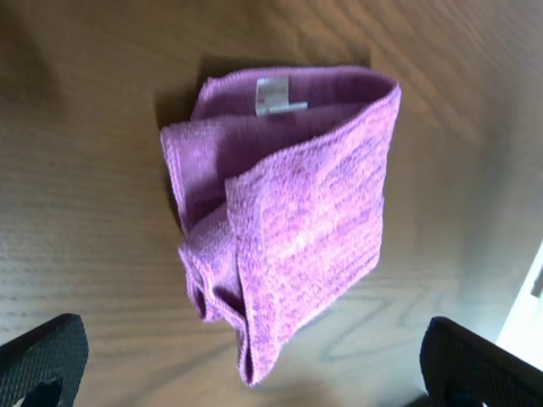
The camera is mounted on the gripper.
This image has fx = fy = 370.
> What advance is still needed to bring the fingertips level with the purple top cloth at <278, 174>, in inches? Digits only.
3.1
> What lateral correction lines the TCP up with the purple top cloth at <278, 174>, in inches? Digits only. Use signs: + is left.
-0.5
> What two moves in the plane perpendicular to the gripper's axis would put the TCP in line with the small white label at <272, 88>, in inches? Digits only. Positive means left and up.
-0.5, 1.6
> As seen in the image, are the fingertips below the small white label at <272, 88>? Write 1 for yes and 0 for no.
1
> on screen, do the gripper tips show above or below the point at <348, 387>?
above
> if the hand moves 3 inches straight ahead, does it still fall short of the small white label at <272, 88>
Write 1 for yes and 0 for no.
1
